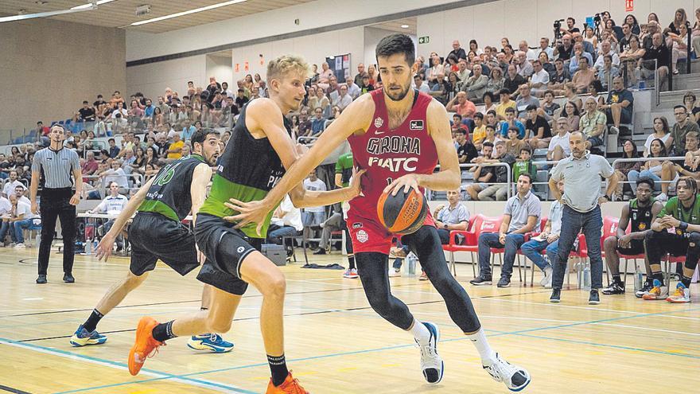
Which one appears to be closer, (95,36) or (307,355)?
(307,355)

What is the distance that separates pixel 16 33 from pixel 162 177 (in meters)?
27.4

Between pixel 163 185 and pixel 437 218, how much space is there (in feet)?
22.8

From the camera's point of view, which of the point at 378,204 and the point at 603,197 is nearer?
the point at 378,204

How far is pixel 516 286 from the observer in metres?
10.6

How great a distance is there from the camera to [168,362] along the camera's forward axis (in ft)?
16.9

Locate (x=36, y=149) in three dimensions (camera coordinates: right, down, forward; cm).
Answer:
(-1001, -153, 2542)

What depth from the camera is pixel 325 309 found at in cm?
806

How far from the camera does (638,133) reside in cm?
1412

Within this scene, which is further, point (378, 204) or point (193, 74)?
point (193, 74)

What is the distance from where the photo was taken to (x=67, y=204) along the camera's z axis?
9906 mm

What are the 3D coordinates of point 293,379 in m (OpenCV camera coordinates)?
(-0.28, 0.88, 3.85)

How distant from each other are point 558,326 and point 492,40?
16.3 metres

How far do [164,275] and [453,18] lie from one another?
13668 mm

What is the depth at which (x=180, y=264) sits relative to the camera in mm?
5707

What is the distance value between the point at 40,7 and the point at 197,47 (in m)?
5.65

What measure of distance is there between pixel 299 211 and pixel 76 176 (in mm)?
5269

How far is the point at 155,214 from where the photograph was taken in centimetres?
572

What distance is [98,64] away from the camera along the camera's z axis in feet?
106

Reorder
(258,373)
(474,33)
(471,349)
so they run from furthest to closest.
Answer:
(474,33)
(471,349)
(258,373)

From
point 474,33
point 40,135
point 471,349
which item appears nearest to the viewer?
point 471,349

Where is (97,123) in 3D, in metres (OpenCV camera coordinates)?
(-8.34, -2.42, 26.25)

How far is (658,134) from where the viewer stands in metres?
12.7
